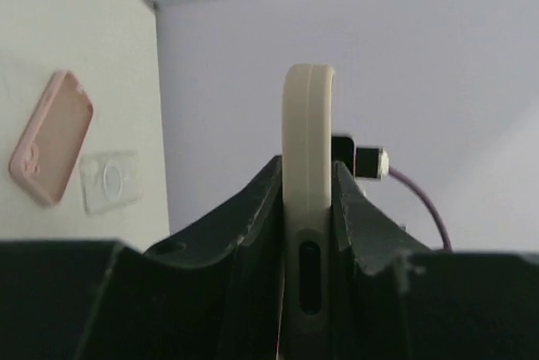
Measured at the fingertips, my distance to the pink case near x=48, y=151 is 42 cm.
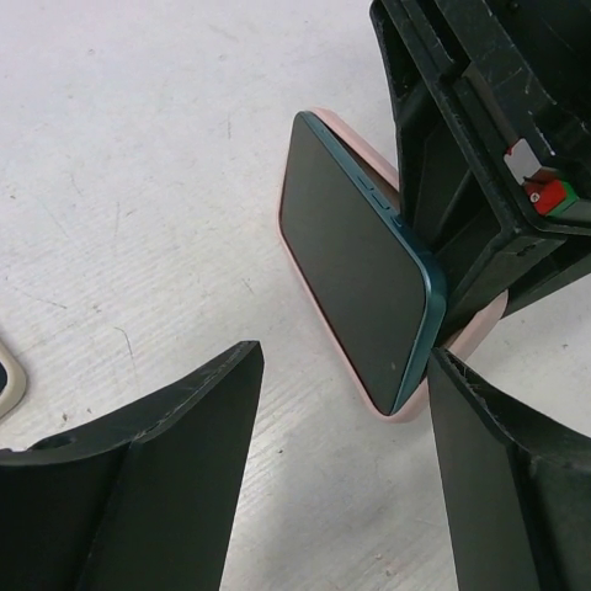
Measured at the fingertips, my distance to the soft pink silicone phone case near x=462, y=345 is 4 cm.
